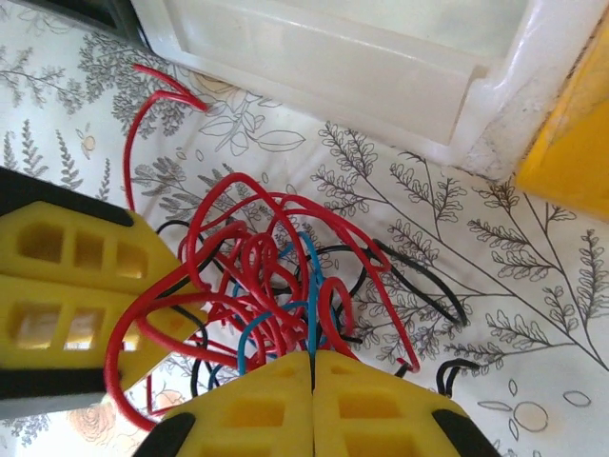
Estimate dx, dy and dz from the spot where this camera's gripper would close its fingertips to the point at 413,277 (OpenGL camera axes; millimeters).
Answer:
(35, 19, -32)

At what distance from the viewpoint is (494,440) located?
11.6 centimetres

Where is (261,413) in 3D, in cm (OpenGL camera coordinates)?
(-0.9, -3.6, -7.2)

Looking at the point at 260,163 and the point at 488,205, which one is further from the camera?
the point at 260,163

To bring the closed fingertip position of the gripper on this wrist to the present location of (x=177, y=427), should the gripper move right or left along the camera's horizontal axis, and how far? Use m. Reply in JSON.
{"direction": "left", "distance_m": 0.022}

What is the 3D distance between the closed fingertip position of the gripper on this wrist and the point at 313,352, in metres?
0.008

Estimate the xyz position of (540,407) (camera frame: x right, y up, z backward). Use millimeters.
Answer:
(70, -54, -110)

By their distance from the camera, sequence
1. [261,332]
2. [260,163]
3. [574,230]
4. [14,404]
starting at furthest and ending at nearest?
[260,163] > [261,332] > [574,230] > [14,404]

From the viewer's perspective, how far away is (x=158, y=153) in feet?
0.56

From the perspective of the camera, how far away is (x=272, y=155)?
0.479 ft

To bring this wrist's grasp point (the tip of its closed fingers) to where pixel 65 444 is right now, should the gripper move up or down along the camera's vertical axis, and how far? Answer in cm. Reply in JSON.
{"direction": "down", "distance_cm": 8.3}

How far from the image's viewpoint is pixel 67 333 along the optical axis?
0.09 m

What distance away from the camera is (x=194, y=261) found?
0.351ft

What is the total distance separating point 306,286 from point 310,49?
7.4cm

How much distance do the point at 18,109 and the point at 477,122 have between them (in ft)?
0.82

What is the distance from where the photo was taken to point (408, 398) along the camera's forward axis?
0.07 metres

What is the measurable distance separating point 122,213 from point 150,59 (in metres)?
0.10

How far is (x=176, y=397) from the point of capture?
16.8cm

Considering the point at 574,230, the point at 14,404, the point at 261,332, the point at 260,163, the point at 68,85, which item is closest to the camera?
the point at 14,404

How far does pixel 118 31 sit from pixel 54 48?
0.10 meters

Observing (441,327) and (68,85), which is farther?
(68,85)

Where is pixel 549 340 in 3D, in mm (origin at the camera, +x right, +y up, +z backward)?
(72, -33, -109)

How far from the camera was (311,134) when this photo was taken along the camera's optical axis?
139 mm

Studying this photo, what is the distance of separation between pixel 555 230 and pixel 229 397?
0.10 meters

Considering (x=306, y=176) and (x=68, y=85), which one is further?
(x=68, y=85)

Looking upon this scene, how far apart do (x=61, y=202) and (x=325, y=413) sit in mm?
87

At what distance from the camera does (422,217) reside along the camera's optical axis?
0.12 m
